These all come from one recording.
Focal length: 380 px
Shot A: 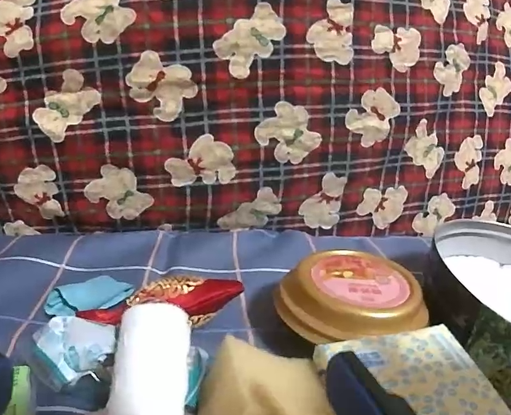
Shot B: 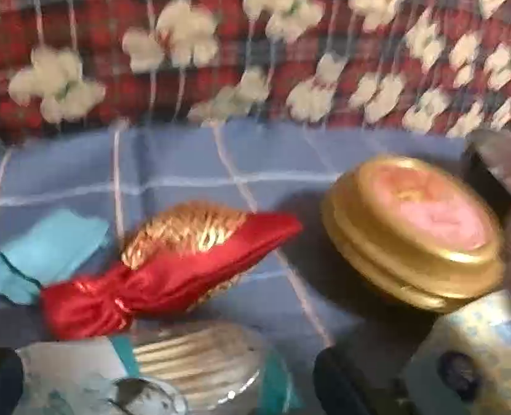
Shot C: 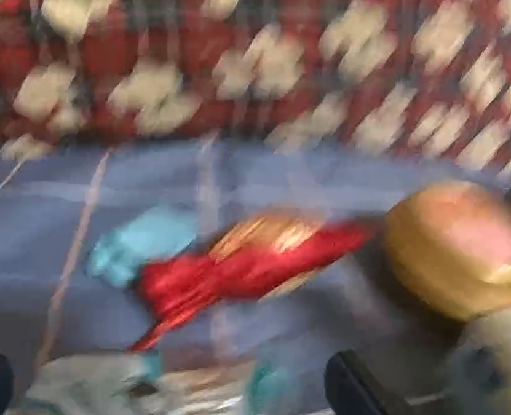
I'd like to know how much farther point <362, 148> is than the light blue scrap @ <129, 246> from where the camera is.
21.0 cm
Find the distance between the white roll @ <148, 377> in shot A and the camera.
14.8 cm
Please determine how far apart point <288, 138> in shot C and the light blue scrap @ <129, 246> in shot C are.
22.8 cm
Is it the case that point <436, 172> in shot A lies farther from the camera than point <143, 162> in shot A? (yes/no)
Yes
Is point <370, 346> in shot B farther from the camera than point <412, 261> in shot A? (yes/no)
No
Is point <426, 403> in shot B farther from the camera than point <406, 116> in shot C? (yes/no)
No
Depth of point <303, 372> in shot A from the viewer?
17.6 cm
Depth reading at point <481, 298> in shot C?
17.9 cm
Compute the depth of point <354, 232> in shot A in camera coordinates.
49.9 cm
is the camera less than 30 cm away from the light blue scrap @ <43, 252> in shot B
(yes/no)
Yes
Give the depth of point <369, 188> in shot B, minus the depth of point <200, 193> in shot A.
-22.8 cm
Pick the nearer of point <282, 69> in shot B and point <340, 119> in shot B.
Point <282, 69> in shot B
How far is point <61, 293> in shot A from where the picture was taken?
25.6 cm
